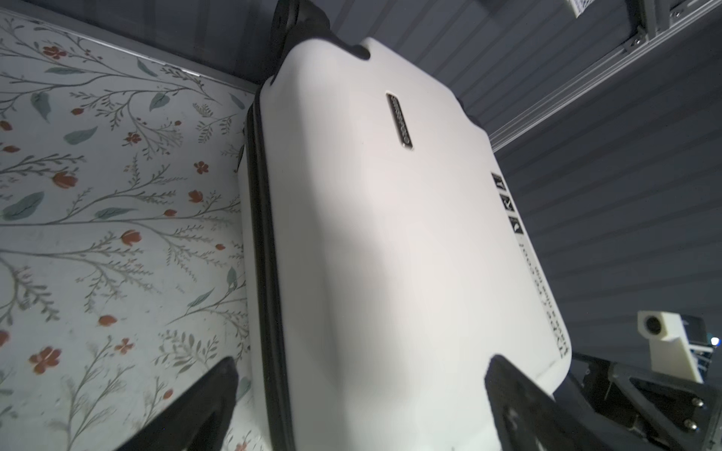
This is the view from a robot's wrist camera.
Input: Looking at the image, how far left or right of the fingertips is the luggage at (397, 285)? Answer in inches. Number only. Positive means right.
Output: +0.9
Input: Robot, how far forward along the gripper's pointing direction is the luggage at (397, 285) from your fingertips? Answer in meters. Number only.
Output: 0.059
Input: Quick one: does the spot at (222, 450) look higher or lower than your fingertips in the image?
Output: lower
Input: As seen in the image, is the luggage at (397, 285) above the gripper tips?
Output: yes
